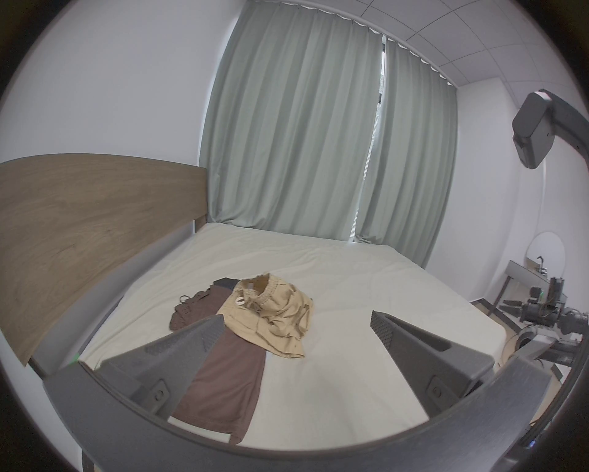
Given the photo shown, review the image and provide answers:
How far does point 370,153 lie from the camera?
4.470 ft

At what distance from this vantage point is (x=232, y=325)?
38.7 cm

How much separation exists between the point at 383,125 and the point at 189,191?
70.70 inches

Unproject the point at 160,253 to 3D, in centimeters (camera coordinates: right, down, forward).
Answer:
(-72.1, 9.2, 70.1)

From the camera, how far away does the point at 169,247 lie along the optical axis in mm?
786

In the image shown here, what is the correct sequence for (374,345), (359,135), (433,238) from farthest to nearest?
(433,238), (359,135), (374,345)

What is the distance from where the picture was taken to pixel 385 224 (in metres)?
1.618

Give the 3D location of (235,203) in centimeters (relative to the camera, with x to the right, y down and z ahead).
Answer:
(-52.5, -28.7, 134.6)

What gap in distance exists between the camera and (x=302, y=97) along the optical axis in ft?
3.616

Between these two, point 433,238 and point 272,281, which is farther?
point 433,238

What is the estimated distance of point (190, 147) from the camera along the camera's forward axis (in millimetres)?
957

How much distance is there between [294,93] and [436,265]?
2561mm

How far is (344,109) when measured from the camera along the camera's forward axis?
118.9 cm

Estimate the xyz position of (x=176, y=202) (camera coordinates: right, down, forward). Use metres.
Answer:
(-0.694, -0.196, 0.795)

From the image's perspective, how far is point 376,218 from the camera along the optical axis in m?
1.544

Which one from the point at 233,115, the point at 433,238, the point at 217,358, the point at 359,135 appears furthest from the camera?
the point at 433,238

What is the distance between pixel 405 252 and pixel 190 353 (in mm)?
2250

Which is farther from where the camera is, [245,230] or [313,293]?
[245,230]

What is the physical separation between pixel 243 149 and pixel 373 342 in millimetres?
1491

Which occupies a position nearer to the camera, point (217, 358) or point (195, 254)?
point (217, 358)

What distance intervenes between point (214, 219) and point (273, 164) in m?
0.703

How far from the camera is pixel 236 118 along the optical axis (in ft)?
3.503

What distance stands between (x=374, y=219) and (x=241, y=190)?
1.327m
